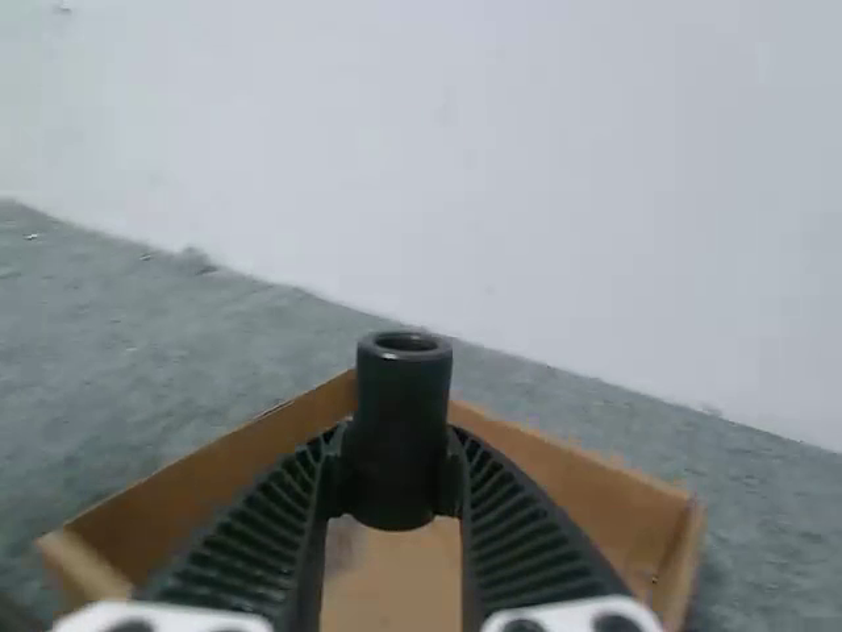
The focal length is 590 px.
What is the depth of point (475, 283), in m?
0.438
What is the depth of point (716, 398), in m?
0.398
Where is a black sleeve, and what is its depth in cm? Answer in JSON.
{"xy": [401, 421], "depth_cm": 10.6}
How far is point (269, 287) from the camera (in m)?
0.502
